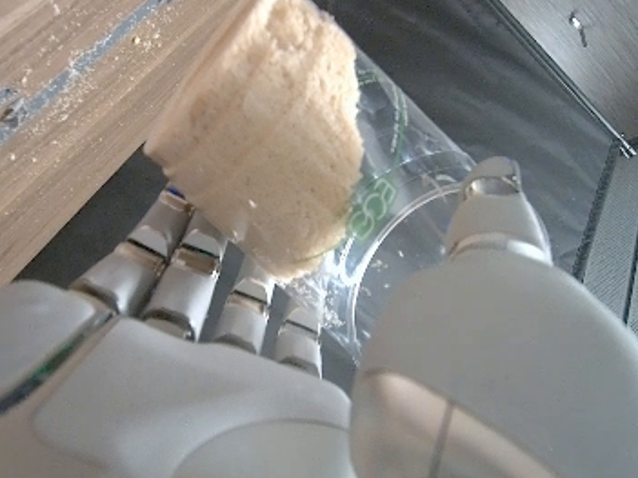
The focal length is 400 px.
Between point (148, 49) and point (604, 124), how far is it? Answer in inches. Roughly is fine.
~47 inches.
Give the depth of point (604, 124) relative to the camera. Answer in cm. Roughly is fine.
~115 centimeters.
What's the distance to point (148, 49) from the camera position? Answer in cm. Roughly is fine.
~38 centimeters.
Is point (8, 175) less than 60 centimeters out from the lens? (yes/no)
Yes.
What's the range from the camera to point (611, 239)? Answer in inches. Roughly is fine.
~77 inches.
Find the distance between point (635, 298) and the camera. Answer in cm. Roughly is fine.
~167 centimeters.
